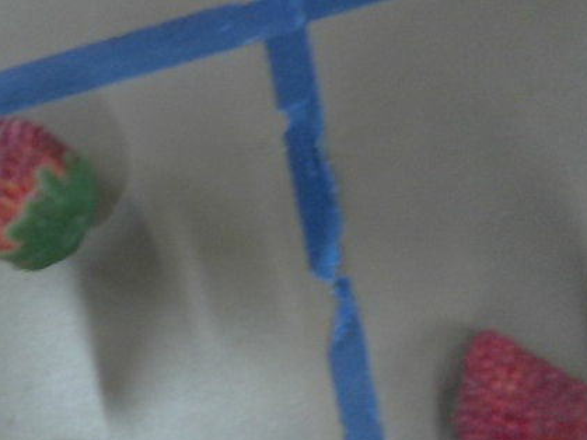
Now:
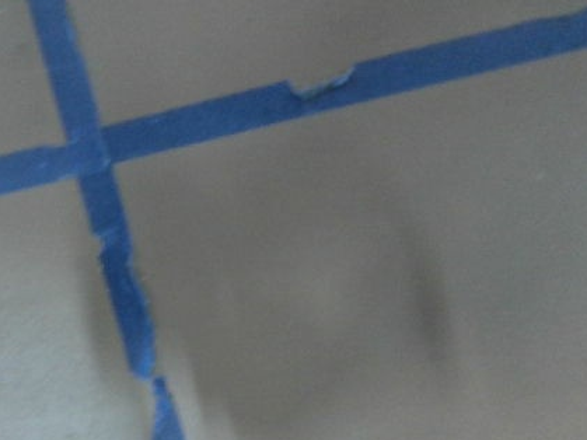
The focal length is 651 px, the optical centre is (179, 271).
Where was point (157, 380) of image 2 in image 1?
[340, 281]
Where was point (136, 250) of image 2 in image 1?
[327, 129]
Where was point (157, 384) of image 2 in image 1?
[340, 286]
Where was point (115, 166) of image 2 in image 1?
[310, 25]
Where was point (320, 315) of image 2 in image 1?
[542, 207]
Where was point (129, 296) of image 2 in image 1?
[317, 184]
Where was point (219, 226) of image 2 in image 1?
[427, 100]
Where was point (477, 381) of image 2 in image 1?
out of view
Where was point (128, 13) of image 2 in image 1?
out of view
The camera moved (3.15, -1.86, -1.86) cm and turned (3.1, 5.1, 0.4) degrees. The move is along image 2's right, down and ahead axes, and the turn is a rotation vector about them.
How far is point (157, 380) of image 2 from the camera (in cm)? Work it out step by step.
Same point in image 1: (340, 281)
Lens distortion: small
With the camera's turn undone = (340, 281) rotated by (-3.1, -5.1, -0.4) degrees = (280, 315)
Parallax in x = 280 - 157 = 123 px
Pixels from centre = 280 - 179 = 101 px
Depth = (focal length · move right - pixels from centre · move ahead) / parallax = (651 · 3.15 - 101 · (-1.86)) / 123 = (2050.65 - (-187.86)) / 123 = 2238.51 / 123 = 18.2 cm
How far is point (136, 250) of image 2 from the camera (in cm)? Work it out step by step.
Same point in image 1: (327, 129)
Lens distortion: small
With the camera's turn undone = (327, 129) rotated by (-3.1, -5.1, -0.4) degrees = (265, 167)
Parallax in x = 265 - 136 = 129 px
Pixels from centre = 265 - 179 = 86 px
Depth = (focal length · move right - pixels from centre · move ahead) / parallax = (651 · 3.15 - 86 · (-1.86)) / 129 = (2050.65 - (-159.96)) / 129 = 2210.61 / 129 = 17.1 cm
